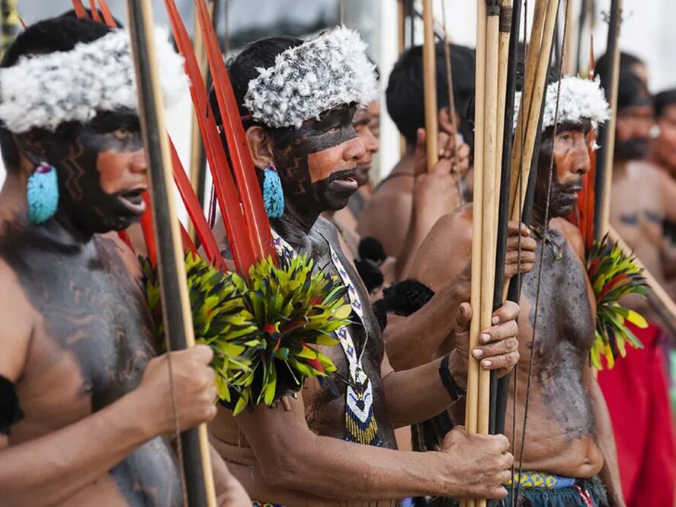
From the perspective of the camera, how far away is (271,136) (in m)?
6.17

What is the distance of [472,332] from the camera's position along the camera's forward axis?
5.81 meters

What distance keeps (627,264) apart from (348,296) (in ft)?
5.94

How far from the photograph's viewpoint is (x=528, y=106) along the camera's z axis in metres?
5.94

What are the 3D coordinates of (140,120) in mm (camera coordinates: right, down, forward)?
(-320, -216, 4183)

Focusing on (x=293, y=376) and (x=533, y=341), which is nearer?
(x=293, y=376)

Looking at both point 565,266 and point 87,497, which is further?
point 565,266

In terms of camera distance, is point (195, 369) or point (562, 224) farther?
point (562, 224)

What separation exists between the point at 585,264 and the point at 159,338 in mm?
3277

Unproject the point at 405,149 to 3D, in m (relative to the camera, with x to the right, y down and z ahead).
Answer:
(0.30, -0.46, 11.43)

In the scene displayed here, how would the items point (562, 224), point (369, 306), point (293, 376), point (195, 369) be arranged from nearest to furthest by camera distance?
point (195, 369)
point (293, 376)
point (369, 306)
point (562, 224)

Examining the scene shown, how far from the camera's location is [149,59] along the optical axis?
411 centimetres

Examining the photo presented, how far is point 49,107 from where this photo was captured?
4305 mm

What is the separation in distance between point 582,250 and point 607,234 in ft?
0.32

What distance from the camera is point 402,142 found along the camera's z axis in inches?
504

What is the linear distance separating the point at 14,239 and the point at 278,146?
1889 millimetres

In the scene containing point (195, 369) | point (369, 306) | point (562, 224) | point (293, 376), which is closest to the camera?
point (195, 369)

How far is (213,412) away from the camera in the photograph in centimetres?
425

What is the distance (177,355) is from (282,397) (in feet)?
4.72

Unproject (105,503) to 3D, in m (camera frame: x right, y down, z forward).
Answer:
(-0.40, 0.43, 4.43)

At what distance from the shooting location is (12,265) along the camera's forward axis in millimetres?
4251

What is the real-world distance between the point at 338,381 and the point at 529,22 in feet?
19.2

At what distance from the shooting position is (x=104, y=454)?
414 centimetres
